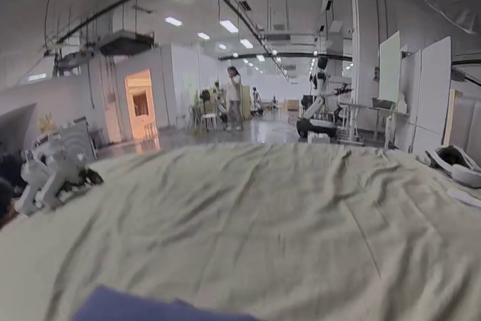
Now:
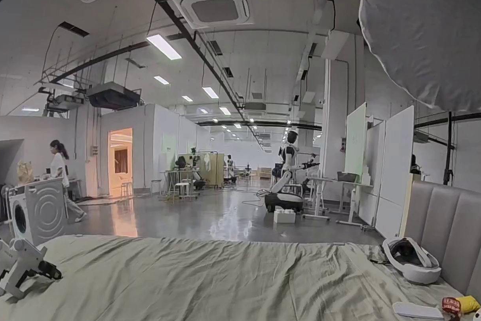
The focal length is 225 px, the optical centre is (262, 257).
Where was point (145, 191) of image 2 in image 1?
[170, 128]
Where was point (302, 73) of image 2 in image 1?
[327, 3]
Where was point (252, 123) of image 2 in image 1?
[276, 55]
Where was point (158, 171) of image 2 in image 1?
[182, 108]
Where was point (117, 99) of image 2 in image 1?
[130, 45]
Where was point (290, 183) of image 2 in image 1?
[322, 110]
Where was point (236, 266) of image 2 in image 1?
[288, 155]
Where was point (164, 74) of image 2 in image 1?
[177, 14]
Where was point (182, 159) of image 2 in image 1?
[206, 92]
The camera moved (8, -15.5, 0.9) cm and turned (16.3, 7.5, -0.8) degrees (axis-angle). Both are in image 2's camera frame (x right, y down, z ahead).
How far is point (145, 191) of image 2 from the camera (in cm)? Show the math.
Match in image 1: (170, 128)
Lens distortion: too large to triangulate
Depth ≈ 621.6 cm
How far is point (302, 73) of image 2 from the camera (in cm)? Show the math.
Match in image 1: (327, 3)
Lens distortion: too large to triangulate
Depth ≈ 523.1 cm
